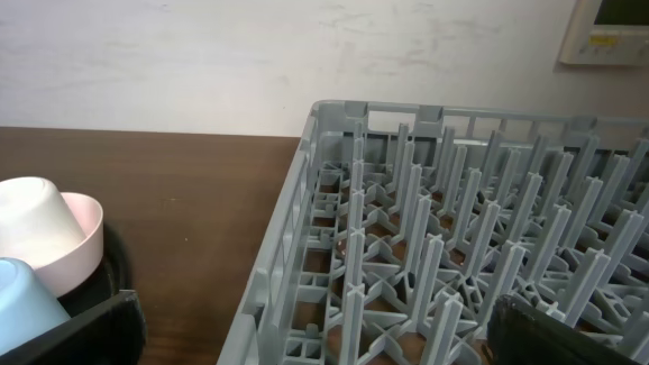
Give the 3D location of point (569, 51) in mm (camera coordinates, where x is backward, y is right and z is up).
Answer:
(-537, 360, 193)

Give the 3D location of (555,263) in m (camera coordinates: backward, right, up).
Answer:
(-0.357, 0.224, -0.078)

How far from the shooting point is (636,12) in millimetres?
511

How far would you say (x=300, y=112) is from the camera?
1.969 ft

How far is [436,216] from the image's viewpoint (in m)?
0.42

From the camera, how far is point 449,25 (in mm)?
529

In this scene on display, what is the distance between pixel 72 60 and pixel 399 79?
523 mm

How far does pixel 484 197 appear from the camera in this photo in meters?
0.44

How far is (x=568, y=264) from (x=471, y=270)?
0.382ft

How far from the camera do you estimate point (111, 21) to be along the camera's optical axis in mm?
538

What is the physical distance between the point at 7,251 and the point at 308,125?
281 millimetres

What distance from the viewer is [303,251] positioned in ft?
1.11

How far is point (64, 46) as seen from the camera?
558mm

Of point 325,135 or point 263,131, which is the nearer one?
point 325,135

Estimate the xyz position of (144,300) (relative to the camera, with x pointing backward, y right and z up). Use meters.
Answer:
(-0.311, -0.156, -0.102)

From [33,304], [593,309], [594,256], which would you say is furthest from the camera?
[593,309]

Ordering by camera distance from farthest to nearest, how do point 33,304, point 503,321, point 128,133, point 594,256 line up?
point 128,133 > point 594,256 > point 33,304 > point 503,321

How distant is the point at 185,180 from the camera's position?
1.602 ft

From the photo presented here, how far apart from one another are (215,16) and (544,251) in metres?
0.51

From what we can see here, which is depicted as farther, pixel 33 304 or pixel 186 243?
pixel 186 243

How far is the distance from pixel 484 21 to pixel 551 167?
9.24 inches

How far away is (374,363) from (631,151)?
0.40 meters

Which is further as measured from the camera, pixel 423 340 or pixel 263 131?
pixel 263 131
